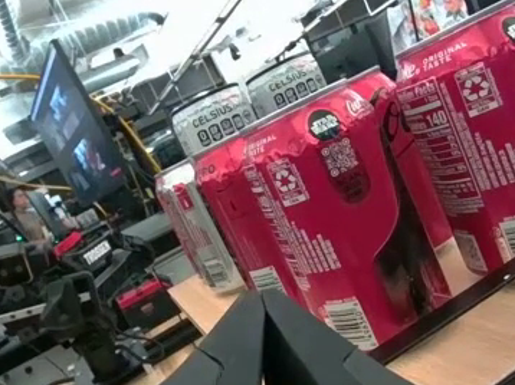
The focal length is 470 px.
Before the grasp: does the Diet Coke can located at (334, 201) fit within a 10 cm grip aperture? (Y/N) Y
